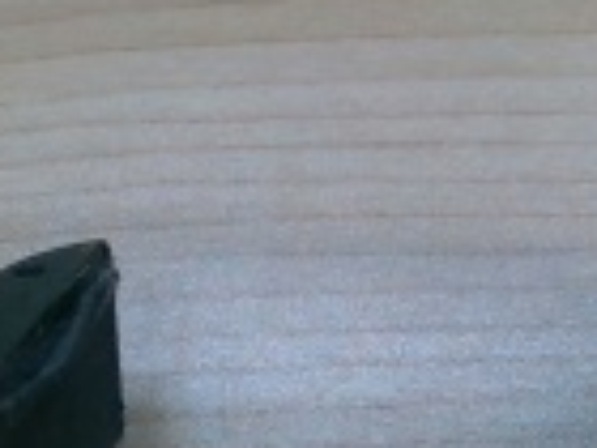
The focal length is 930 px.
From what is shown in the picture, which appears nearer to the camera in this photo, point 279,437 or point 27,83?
point 279,437

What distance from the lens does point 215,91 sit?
0.427 ft

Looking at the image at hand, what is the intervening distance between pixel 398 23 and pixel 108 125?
4.5 cm

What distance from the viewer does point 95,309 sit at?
0.276ft

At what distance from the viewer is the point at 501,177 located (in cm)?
12.2

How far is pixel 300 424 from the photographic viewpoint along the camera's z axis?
0.344ft

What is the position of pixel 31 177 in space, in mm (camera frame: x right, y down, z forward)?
(-35, -6, 123)

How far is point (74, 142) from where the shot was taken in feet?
0.413

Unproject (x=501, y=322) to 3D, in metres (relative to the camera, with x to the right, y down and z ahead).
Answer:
(0.025, 0.012, 0.111)

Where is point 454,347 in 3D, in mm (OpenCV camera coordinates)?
(19, 15, 110)

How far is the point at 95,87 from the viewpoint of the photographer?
0.429 feet

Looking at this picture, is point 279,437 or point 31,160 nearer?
point 279,437

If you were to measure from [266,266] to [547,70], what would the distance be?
0.051m

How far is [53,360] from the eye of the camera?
76 millimetres

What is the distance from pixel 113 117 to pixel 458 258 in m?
0.051

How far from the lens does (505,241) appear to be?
117 millimetres

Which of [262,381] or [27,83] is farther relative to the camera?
[27,83]

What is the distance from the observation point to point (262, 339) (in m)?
0.111

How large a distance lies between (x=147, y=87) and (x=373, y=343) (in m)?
0.049

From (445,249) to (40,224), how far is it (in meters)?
0.052
